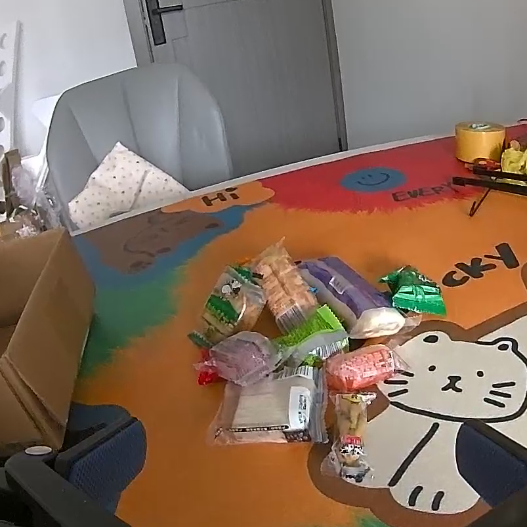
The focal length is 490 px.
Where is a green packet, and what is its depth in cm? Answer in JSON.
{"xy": [415, 293], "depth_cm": 40.8}
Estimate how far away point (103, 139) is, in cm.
116.5
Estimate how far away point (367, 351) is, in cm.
36.5
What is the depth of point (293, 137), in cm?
221.8
